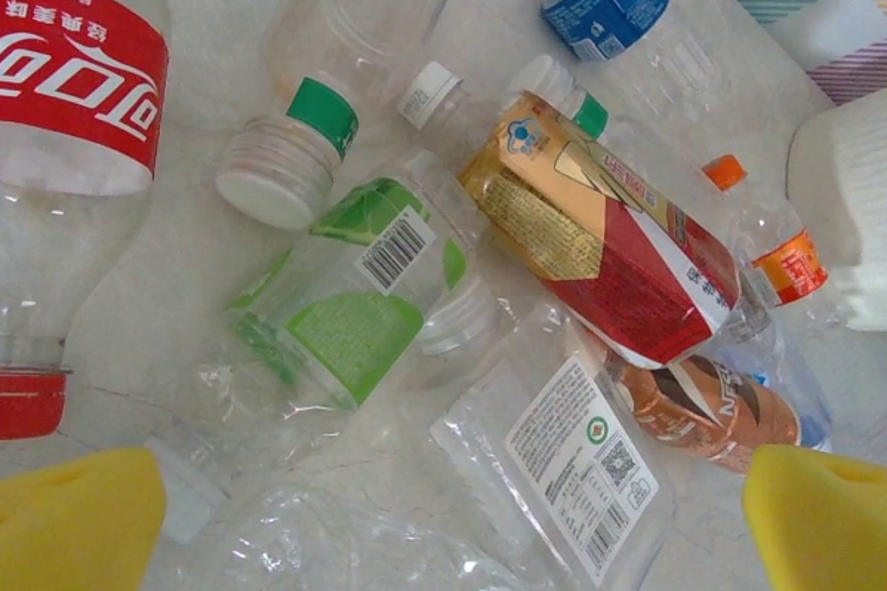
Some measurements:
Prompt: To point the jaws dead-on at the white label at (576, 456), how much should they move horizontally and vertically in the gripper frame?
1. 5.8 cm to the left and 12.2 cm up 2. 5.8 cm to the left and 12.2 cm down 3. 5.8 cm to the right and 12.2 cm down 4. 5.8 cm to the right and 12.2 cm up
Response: 3. 5.8 cm to the right and 12.2 cm down

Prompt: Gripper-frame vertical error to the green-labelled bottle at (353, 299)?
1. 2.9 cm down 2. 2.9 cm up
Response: 1. 2.9 cm down

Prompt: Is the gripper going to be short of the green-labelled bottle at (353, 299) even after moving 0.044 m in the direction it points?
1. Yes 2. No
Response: 1. Yes

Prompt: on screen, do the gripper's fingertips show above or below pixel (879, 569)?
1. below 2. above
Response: 2. above

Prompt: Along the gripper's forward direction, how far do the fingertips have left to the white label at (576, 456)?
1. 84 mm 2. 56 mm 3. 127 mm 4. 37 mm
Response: 3. 127 mm

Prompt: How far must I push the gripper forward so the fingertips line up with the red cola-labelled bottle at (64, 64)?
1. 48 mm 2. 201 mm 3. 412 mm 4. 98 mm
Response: 4. 98 mm

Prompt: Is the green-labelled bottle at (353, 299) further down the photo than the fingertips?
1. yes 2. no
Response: 2. no

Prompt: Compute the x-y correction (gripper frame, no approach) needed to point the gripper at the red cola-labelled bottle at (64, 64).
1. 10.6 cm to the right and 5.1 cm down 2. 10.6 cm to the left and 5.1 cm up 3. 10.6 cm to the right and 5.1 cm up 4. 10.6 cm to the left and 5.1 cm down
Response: 2. 10.6 cm to the left and 5.1 cm up

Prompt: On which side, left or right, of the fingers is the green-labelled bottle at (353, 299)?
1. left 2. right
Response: 1. left

